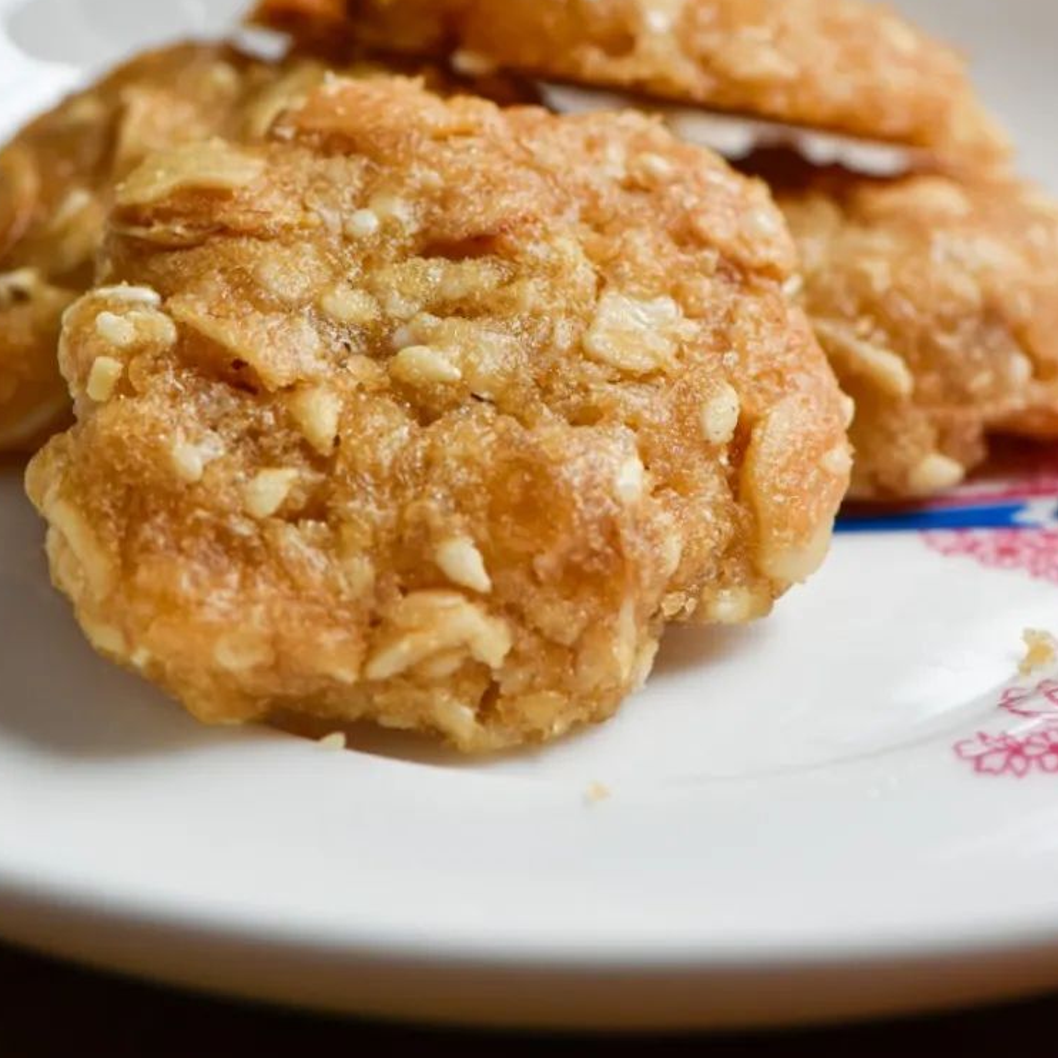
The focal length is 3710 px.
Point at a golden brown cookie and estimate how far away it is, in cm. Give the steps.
Location: (437, 417)
Edges: (27, 472), (824, 362)
Size in pixels = sqrt((824 - 27)^2 + (472 - 362)^2) = 805 px
Actual size ≈ 5.8 cm
Depth = focal length * actual size / size in pixels = 3710 * 5.8 / 805 = 26.7 cm
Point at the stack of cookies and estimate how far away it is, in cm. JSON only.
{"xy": [489, 318], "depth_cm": 27.2}
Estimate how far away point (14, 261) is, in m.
0.305
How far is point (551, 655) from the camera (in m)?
0.259
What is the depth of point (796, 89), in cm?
30.0
